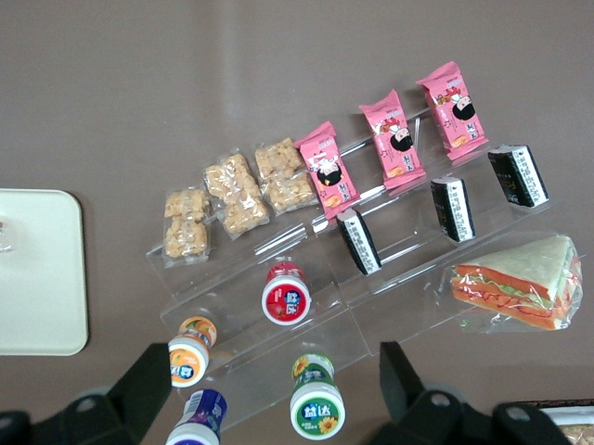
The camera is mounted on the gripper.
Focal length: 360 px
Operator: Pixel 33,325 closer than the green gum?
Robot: No.
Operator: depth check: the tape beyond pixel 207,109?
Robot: No tape in this image.
